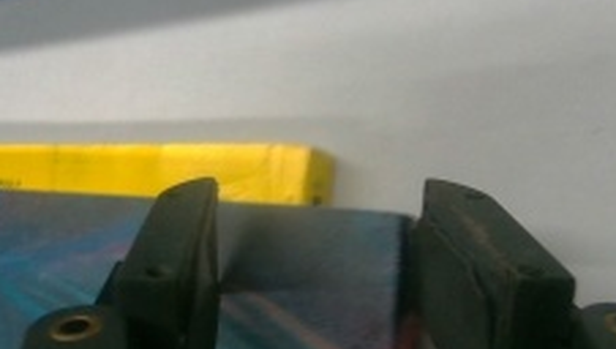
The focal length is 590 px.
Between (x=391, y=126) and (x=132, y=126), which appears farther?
(x=132, y=126)

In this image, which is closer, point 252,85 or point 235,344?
point 235,344

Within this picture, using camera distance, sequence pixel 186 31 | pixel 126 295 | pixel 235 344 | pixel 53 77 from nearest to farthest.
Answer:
pixel 126 295 < pixel 235 344 < pixel 186 31 < pixel 53 77

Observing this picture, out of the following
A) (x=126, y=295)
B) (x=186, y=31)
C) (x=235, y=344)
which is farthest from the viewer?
(x=186, y=31)

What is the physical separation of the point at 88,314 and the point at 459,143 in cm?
8.8

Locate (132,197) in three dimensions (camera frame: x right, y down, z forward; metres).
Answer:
(-0.032, 0.004, 0.104)

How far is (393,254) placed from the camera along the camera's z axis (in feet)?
0.285

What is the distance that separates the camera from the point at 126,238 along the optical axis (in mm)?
100

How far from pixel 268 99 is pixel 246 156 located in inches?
0.99

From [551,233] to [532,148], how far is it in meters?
0.017

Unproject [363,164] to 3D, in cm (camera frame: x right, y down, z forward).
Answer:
(1.3, -0.2, 13.9)

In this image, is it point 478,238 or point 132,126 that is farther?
point 132,126

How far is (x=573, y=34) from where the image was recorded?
12.3cm

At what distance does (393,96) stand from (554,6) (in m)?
0.037

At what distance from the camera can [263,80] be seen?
15.4 centimetres

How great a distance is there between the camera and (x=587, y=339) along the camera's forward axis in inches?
2.61

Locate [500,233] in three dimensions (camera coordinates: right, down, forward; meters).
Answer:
(0.025, 0.008, 0.080)

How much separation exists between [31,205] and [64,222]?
0.012 m

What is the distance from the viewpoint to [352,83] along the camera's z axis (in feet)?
0.469

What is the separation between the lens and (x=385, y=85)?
0.139m

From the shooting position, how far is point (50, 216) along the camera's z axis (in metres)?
0.129

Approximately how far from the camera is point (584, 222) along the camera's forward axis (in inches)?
4.62

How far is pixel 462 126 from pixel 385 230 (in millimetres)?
51
